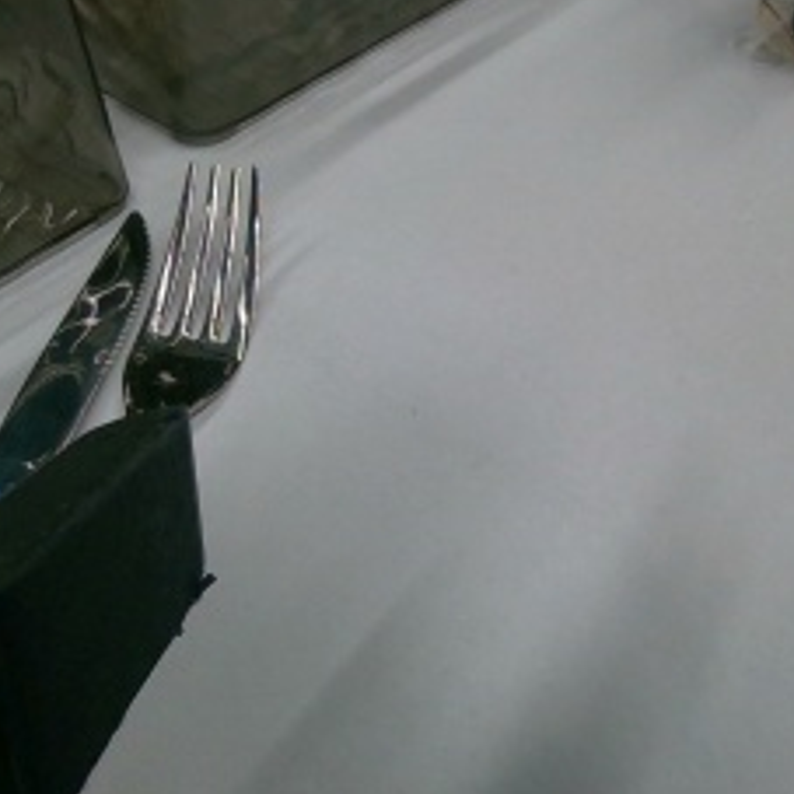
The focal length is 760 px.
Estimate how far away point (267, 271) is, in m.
0.186
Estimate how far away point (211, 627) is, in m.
0.132
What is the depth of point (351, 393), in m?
0.165
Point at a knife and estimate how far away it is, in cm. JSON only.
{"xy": [78, 355], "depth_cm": 16.2}
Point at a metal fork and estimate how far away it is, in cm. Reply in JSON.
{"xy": [190, 344], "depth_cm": 16.8}
